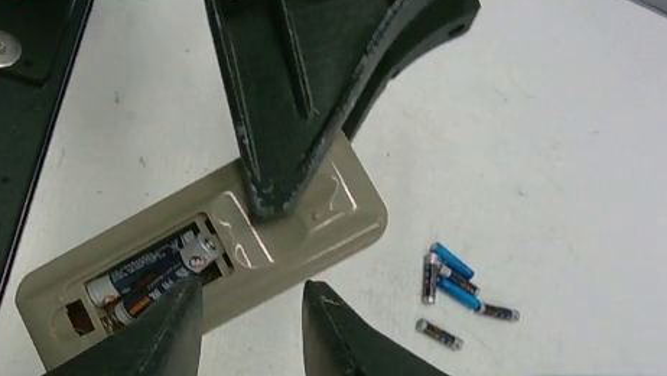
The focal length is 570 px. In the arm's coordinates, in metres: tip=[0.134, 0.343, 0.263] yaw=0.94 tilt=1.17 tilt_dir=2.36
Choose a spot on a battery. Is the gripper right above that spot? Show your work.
Battery: at (201, 250)
Going straight down, the gripper lands at: (209, 312)
Error right in the picture ≈ -0.003 m
Error up in the picture ≈ 0.020 m
Picture right, in the arm's axes = (cos(yaw), sin(yaw)) = (cos(0.94), sin(0.94)) = (0.590, 0.808)
Picture up, in the arm's axes = (-sin(yaw), cos(yaw)) = (-0.808, 0.590)
Move = error right × picture right + error up × picture up = -0.003 × (0.590, 0.808) + 0.020 × (-0.808, 0.590) = (-0.018, 0.009) m
New position = tip + move = (0.134, 0.343) + (-0.018, 0.009) = (0.116, 0.352) m
Length of the move = √((-0.018)² + 0.009²) = 0.02012 m
Lined up (within 0.02 m)? 0.02012 ≥ 0.02, so no
